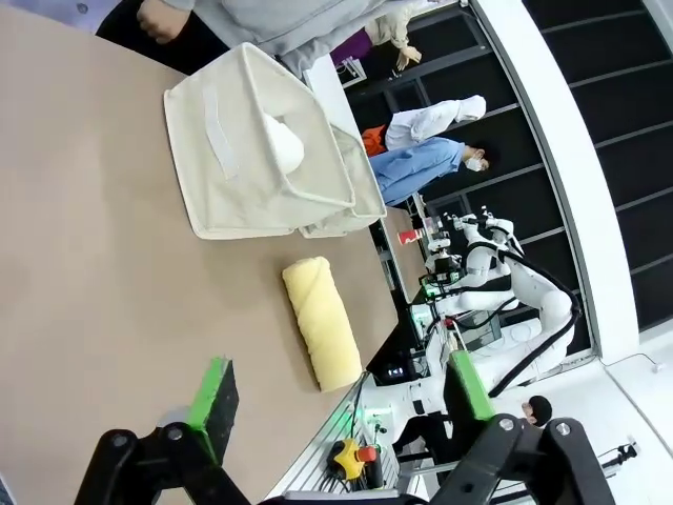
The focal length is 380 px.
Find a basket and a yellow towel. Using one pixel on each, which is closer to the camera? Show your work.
Basket: at (247, 158), depth ~ 41.6 cm
Yellow towel: at (323, 338), depth ~ 58.3 cm
Comparison: 41.6 < 58.3
Answer: basket
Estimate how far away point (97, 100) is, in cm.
33.4
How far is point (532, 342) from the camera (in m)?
0.958
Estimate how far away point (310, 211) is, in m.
0.535
